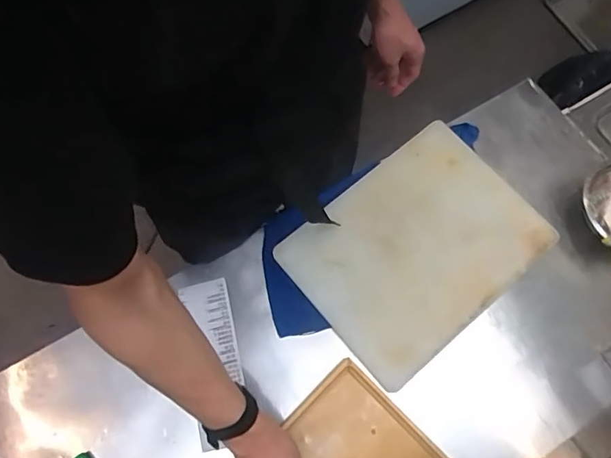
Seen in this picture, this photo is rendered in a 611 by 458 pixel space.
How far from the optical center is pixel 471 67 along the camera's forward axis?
1.918 metres

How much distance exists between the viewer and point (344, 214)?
829mm

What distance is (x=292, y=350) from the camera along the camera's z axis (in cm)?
77.4

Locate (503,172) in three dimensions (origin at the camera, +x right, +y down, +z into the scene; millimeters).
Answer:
(349, -99, 872)

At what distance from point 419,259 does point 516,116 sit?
348mm

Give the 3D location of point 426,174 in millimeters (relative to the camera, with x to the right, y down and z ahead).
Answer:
(210, -95, 861)

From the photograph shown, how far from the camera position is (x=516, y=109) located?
932mm

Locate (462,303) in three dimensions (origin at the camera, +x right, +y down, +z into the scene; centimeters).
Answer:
(25.3, 12.0, 79.9)

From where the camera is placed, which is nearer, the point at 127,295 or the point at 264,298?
the point at 127,295

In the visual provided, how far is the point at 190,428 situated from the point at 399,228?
0.453 meters

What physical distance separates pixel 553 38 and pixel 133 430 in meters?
1.946

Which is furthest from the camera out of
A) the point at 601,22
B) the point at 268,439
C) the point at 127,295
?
the point at 601,22

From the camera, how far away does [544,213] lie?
0.851 m

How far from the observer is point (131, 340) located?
0.449 m

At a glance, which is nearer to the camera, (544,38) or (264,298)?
(264,298)

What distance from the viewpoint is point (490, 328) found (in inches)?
32.62

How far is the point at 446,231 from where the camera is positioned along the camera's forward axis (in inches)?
33.03

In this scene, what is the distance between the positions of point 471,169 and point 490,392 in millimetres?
373

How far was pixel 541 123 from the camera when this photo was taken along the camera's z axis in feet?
3.028

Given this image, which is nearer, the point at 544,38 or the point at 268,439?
the point at 268,439

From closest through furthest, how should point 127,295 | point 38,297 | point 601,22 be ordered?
point 127,295 → point 38,297 → point 601,22

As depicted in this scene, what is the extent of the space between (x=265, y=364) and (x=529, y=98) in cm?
69.3

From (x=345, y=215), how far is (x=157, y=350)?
441 mm
